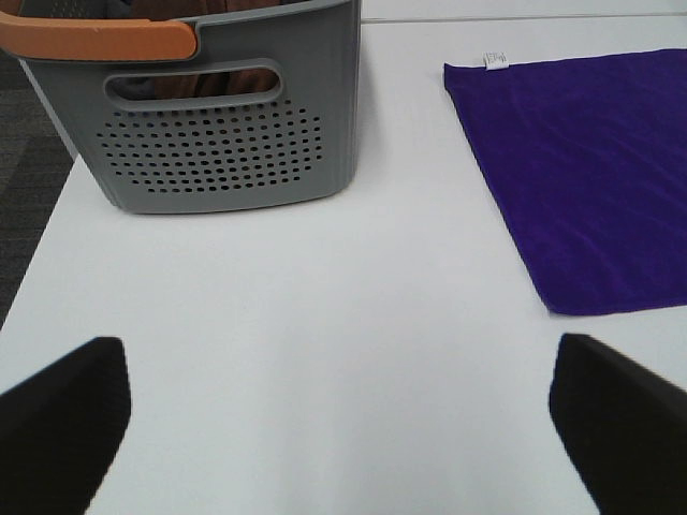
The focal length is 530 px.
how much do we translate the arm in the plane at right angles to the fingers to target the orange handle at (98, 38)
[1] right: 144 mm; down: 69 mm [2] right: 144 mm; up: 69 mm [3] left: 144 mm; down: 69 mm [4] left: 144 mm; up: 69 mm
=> [4] left: 144 mm; up: 69 mm
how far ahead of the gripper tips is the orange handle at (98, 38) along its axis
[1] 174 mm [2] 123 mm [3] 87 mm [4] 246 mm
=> [4] 246 mm
